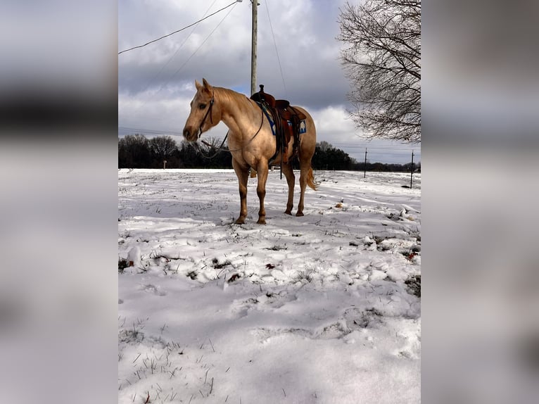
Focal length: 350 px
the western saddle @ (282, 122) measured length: 0.94 m
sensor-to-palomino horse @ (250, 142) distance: 3.54 m
